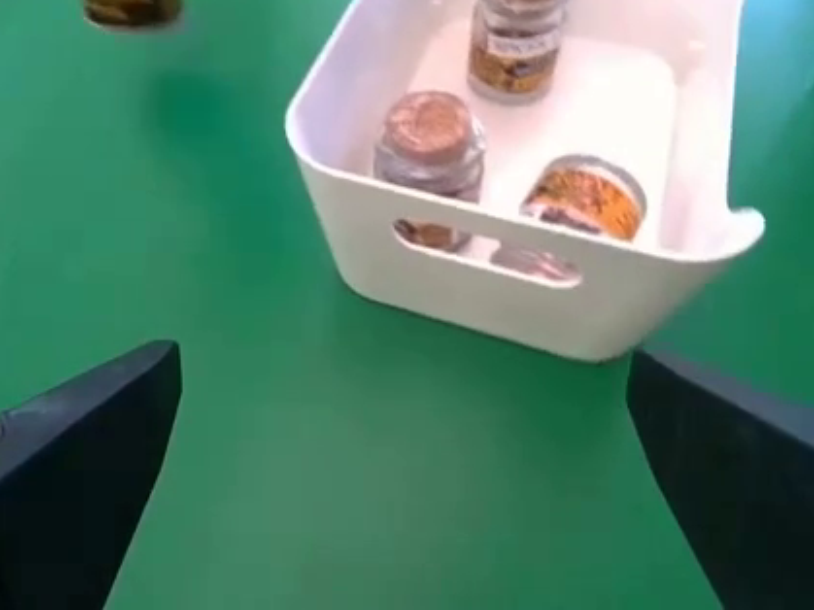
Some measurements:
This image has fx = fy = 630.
- Were the white rectangular plastic bin seen at (636, 111) exchanged with an item placed at the very middle of the picture, in which direction, right or left, would the white rectangular plastic bin seen at (636, 111) be carried?
= left
- Sweeping your eyes across from the left edge, would the white rectangular plastic bin seen at (636, 111) be seen before or after the midpoint?
= after
